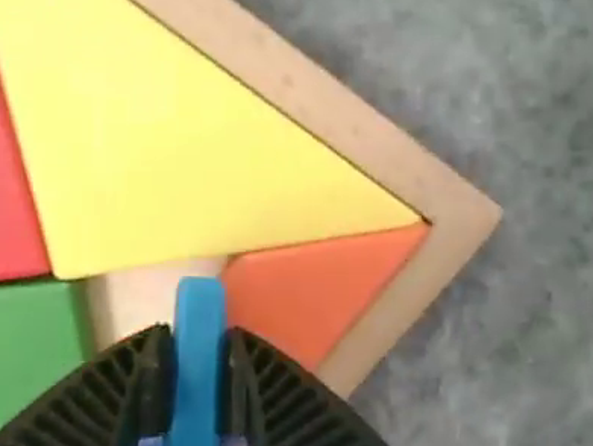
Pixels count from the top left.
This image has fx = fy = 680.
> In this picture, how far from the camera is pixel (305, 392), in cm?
Approximately 10.8 cm.
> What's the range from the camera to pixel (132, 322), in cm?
Approximately 13.7 cm.
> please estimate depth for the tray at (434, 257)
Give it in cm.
Approximately 13.1 cm.
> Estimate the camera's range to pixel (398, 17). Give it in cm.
Approximately 12.7 cm.
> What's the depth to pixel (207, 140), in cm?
Approximately 11.9 cm.
